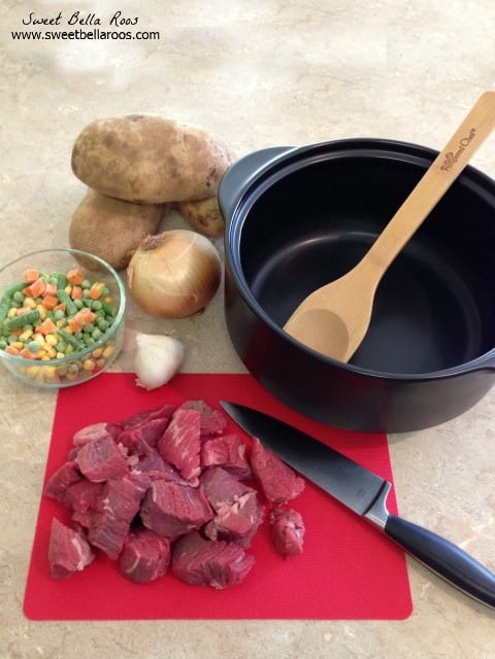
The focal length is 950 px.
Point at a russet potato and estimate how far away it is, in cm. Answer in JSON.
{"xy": [150, 160], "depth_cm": 84.2}
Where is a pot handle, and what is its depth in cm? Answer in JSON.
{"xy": [243, 177], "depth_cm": 81.3}
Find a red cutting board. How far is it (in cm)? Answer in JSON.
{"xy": [274, 581], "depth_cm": 74.7}
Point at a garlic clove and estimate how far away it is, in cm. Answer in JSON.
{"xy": [157, 359], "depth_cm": 81.3}
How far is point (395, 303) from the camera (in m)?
0.86
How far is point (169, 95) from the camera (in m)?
1.08
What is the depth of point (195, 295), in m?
0.84
